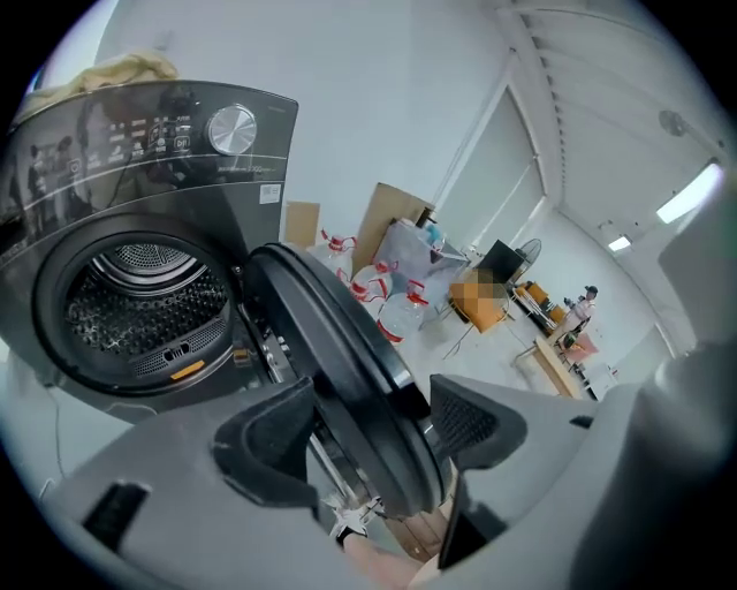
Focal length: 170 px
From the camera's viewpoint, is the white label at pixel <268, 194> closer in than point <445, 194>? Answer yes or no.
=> yes
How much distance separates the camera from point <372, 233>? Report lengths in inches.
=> 52.1in
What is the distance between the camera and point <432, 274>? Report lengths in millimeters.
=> 1123mm
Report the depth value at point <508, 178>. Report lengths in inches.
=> 74.9in
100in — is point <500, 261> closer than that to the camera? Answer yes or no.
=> yes
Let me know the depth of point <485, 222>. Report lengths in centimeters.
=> 251.1cm
